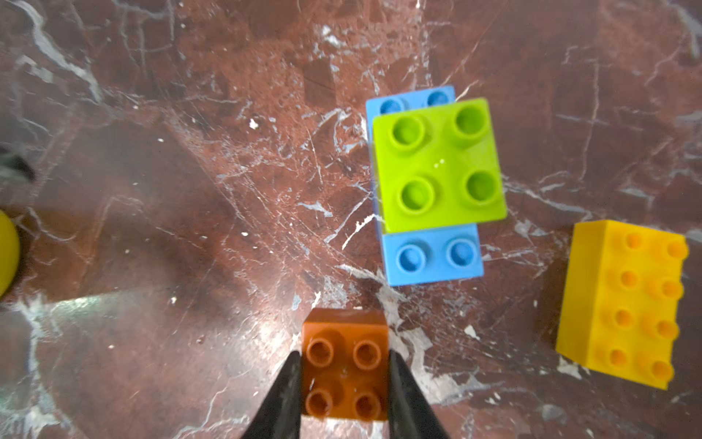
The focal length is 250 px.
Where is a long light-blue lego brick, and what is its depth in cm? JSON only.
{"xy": [432, 255], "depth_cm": 8.2}
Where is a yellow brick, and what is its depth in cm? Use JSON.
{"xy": [618, 328], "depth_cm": 10.7}
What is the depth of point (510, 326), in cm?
13.1
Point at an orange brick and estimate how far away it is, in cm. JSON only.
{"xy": [344, 336], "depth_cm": 8.9}
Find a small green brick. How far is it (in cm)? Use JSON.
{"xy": [440, 180], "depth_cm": 6.5}
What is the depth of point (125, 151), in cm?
16.6
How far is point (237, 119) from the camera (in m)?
0.159
